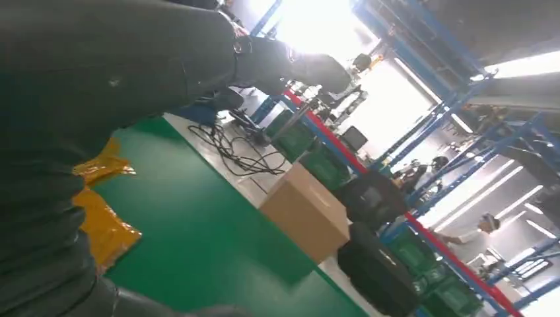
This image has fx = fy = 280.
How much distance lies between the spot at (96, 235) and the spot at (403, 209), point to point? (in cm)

156.7 cm.

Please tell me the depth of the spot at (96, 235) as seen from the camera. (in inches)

13.7 in.

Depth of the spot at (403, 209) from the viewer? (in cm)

160.6 cm.

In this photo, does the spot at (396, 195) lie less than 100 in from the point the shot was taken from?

Yes.

